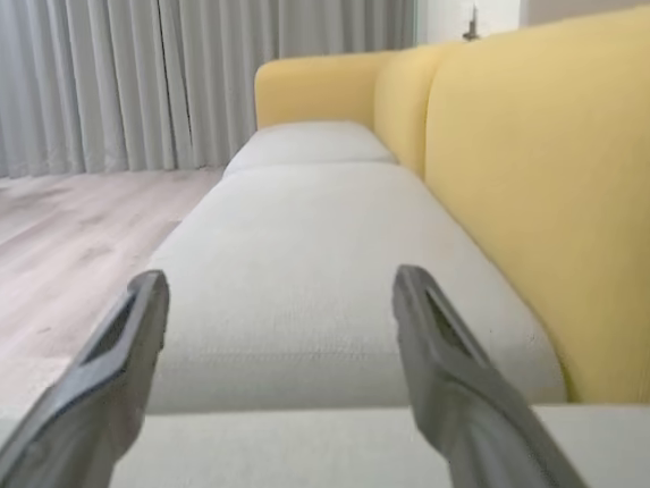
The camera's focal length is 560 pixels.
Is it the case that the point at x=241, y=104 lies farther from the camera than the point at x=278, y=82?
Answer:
Yes
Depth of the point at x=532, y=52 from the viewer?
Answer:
0.85 m
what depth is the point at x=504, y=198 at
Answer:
0.89 m
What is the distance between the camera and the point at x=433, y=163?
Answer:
1.44 m
